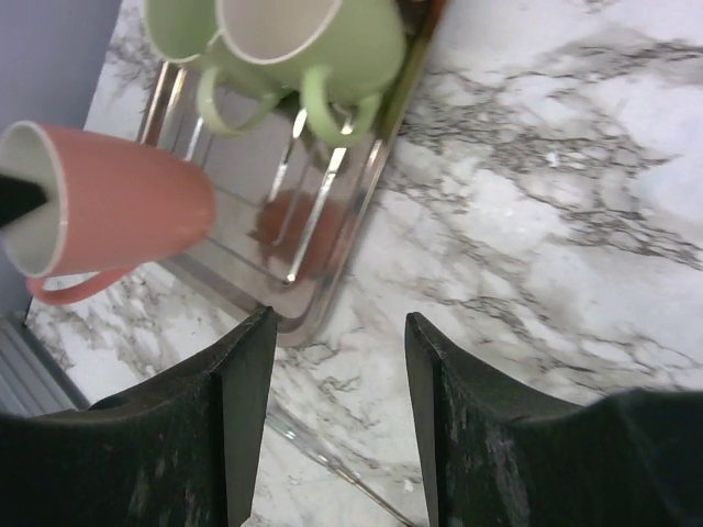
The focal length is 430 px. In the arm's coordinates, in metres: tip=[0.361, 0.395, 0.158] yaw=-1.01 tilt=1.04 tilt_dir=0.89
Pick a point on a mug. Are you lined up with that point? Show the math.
Mug: pixel (127, 205)
Where the gripper would land if it went straight down: (454, 313)
Error right in the picture ≈ -0.141 m
Error up in the picture ≈ 0.061 m
Picture right, in the arm's axes = (cos(yaw), sin(yaw)) = (cos(-1.01), sin(-1.01)) = (0.532, -0.847)
Picture up, in the arm's axes = (-sin(yaw), cos(yaw)) = (0.847, 0.532)
Move = error right × picture right + error up × picture up = -0.141 × (0.532, -0.847) + 0.061 × (0.847, 0.532) = (-0.023, 0.152) m
Goal = tip + move = (0.361, 0.395) + (-0.023, 0.152) = (0.338, 0.547) m
Distance to move = √((-0.023)² + 0.152²) = 0.154 m
Lined up (within 0.02 m)? 0.154 ≥ 0.02, so no
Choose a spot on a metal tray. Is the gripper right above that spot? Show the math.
Metal tray: pixel (293, 197)
Where the gripper would land if it went straight down: (454, 313)
Error right in the picture ≈ -0.120 m
Error up in the picture ≈ 0.089 m
Picture right, in the arm's axes = (cos(yaw), sin(yaw)) = (cos(-1.01), sin(-1.01)) = (0.532, -0.847)
Picture up, in the arm's axes = (-sin(yaw), cos(yaw)) = (0.847, 0.532)
Move = error right × picture right + error up × picture up = -0.120 × (0.532, -0.847) + 0.089 × (0.847, 0.532) = (0.012, 0.149) m
Goal = tip + move = (0.361, 0.395) + (0.012, 0.149) = (0.373, 0.544) m
Distance to move = √(0.012² + 0.149²) = 0.149 m
Lined up (within 0.02 m)? 0.149 ≥ 0.02, so no
